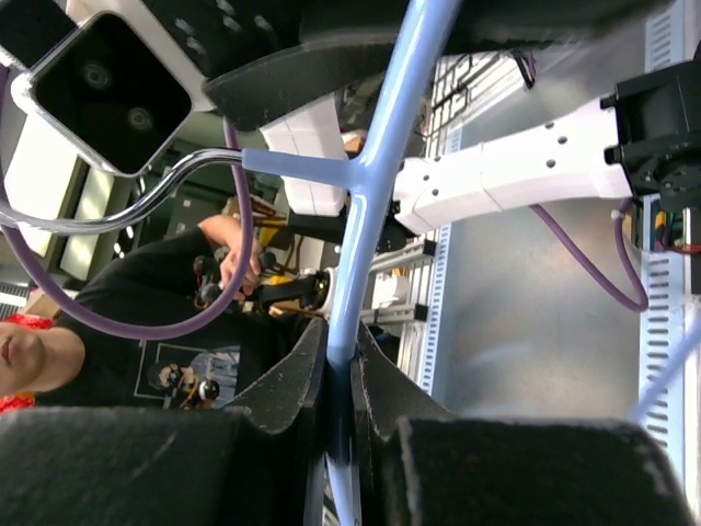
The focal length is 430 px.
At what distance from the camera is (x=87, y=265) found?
3742 millimetres

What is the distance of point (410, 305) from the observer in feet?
2.52

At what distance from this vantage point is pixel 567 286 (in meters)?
0.50

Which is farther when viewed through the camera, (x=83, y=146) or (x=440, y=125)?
(x=440, y=125)

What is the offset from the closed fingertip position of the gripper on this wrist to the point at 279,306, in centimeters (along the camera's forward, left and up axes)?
(107.1, 19.7, -9.2)

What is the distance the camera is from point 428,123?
3.005 ft

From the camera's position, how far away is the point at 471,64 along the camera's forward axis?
31.56 inches

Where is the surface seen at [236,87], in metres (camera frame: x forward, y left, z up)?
(0.129, 0.035, 0.054)

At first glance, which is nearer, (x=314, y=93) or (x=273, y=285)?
(x=314, y=93)

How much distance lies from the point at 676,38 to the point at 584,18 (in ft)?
1.71

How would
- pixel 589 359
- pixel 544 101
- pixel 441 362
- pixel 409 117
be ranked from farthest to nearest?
pixel 441 362, pixel 544 101, pixel 589 359, pixel 409 117

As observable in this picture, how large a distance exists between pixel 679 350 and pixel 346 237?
0.41 meters

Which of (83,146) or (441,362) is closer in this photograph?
(83,146)

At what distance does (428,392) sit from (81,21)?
2.189 feet

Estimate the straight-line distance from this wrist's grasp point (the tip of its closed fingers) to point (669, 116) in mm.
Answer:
279

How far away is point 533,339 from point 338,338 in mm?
495

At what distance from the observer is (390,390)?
0.09 meters

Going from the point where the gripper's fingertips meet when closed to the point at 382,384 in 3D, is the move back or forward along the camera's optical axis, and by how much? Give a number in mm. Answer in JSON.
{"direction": "back", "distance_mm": 61}

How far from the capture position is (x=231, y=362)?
1.01 metres

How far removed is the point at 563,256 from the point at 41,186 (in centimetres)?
417.2

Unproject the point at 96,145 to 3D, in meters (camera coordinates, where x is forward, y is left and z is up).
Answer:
(0.145, 0.087, 0.041)

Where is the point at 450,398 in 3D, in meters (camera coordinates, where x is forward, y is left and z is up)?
(0.655, -0.153, -0.201)

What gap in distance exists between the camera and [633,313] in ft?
1.37

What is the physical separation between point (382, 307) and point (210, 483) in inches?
33.02

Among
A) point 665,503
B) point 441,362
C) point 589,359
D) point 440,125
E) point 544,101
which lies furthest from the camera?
point 440,125

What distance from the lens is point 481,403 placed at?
0.59 metres

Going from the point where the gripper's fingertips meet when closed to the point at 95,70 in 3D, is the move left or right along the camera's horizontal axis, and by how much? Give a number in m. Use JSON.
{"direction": "left", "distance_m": 0.080}
